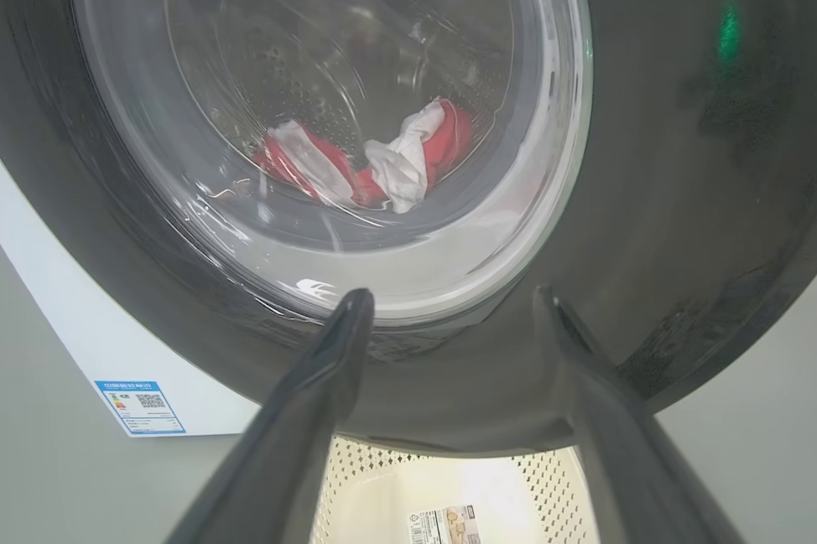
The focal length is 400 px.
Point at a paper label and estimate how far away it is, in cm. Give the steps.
Pixel: (443, 525)
Edges: (409, 524), (476, 524)
Size in the image = 476 − 409 = 67 px
Real size ≈ 7.7 cm
Distance = focal length × real size ÷ size in the image = 400 × 7.7 ÷ 67 = 46.0 cm
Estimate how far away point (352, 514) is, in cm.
46.2
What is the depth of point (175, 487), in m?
0.477
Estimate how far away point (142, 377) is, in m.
0.443
